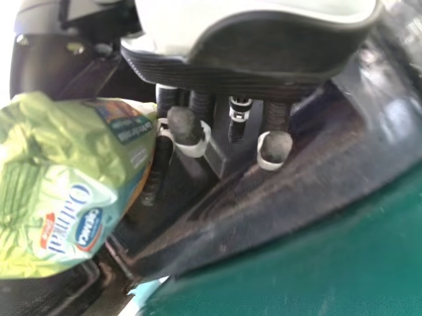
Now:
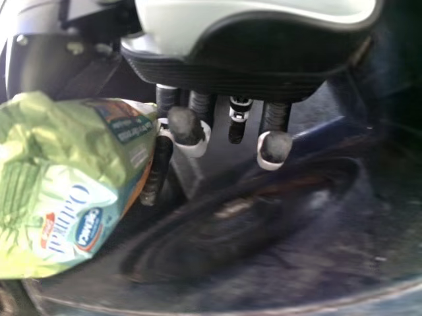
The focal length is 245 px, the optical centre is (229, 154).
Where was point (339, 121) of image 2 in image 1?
[322, 93]
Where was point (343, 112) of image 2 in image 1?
[323, 85]
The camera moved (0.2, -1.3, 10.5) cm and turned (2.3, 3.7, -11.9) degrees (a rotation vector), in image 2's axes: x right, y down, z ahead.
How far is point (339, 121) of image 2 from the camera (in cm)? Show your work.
Same point in image 1: (322, 93)
Lens distortion: too large to triangulate
Depth ≈ 31.7 cm
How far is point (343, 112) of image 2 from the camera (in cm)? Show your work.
Same point in image 1: (323, 85)
Lens distortion: too large to triangulate
Depth ≈ 31.2 cm
